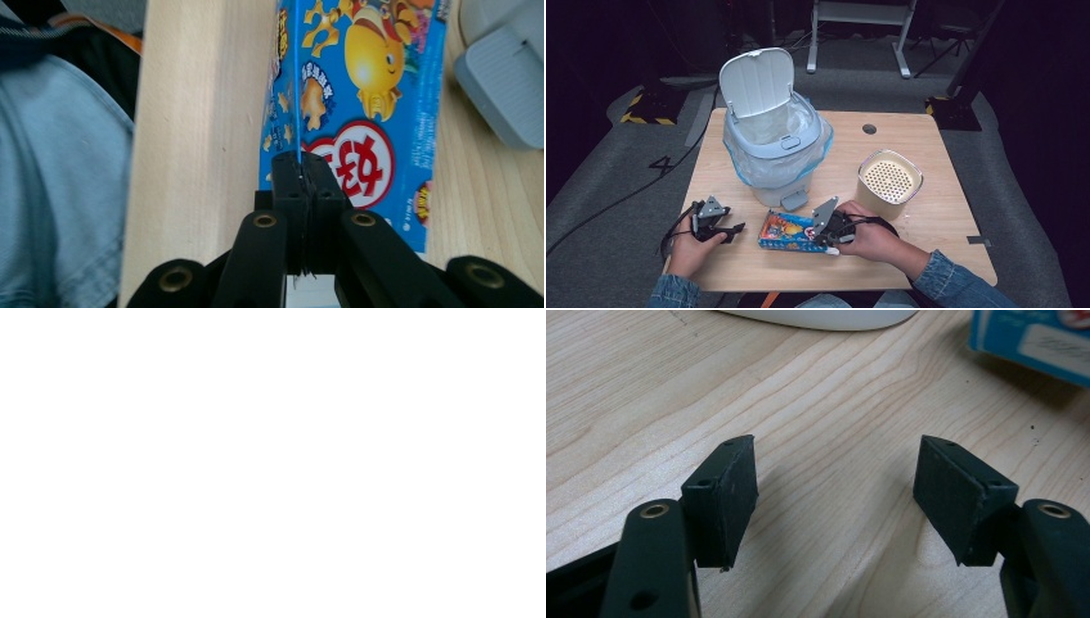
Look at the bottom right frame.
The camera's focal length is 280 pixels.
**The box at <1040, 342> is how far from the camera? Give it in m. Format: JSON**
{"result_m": 0.107}

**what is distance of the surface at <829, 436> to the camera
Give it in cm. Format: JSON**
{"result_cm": 11.9}

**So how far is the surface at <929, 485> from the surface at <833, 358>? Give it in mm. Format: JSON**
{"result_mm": 82}

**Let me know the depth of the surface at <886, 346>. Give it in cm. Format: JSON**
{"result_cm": 14.2}

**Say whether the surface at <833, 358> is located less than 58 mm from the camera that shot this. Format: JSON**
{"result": false}

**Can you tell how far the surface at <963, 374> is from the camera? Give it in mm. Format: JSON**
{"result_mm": 134}

